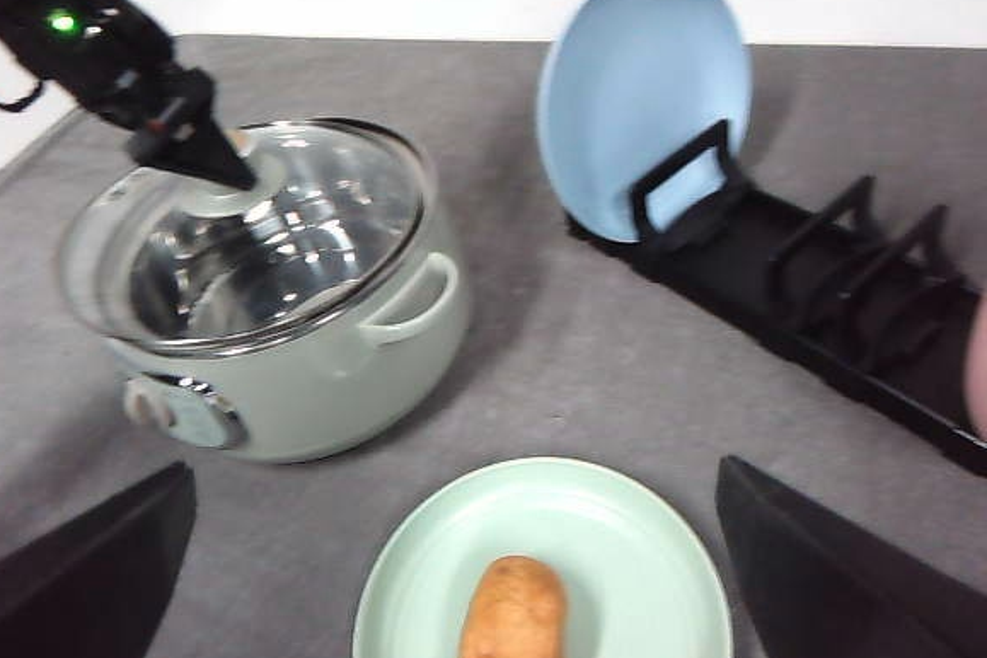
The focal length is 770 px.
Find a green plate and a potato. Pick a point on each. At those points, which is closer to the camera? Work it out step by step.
Green plate: at (629, 577), depth ≈ 43.7 cm
Potato: at (510, 634), depth ≈ 38.2 cm
Compare the depths: 38.2 < 43.7
Closer: potato
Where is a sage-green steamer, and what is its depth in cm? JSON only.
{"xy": [358, 387], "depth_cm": 48.1}
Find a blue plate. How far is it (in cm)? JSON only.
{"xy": [646, 72], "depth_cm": 59.0}
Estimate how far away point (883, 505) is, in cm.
44.1
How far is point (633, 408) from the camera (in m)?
0.52
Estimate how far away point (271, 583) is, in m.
0.49
